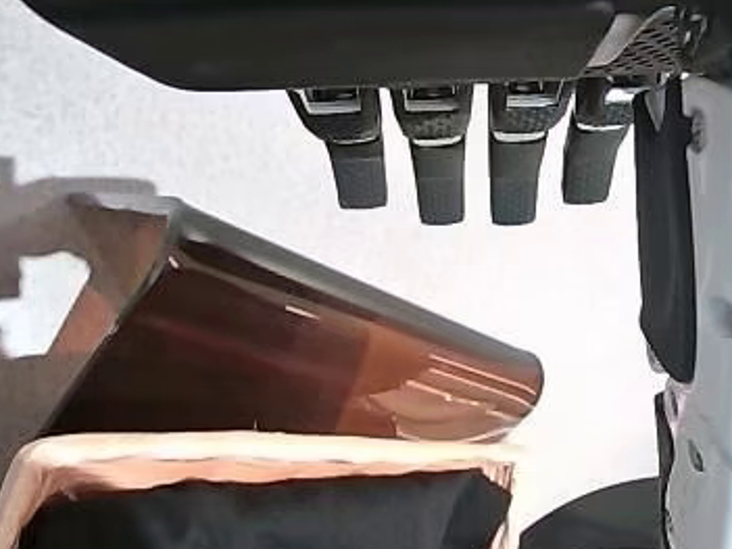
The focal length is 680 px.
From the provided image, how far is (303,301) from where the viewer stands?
0.345 metres

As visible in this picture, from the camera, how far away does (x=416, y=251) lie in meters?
0.816

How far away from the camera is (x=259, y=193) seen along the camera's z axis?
0.703m

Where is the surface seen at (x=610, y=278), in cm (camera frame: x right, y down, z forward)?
(39.6, 0.8, 103.2)

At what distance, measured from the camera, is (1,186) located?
582 mm

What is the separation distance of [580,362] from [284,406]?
2.360ft

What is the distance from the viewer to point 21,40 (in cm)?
58.7

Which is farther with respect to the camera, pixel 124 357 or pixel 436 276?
pixel 436 276

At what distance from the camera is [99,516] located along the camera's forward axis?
254 millimetres

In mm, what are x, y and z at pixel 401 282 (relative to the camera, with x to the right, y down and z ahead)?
(43, 11, 804)

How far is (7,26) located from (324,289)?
407mm

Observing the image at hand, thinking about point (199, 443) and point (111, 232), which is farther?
point (111, 232)

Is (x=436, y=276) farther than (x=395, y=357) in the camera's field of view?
Yes

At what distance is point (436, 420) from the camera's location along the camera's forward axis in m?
0.436

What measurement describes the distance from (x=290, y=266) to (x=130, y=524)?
0.138 metres

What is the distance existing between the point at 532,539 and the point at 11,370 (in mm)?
440

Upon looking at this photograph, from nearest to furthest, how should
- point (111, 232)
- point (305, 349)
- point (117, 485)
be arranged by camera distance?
point (117, 485)
point (305, 349)
point (111, 232)

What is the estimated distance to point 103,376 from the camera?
342 millimetres

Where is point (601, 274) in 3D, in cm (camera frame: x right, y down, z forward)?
(37.8, 0.1, 102.1)

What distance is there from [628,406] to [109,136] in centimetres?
87.1

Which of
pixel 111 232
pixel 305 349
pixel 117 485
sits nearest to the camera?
pixel 117 485

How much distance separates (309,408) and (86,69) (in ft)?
1.295

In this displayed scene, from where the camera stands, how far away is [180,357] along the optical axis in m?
0.343
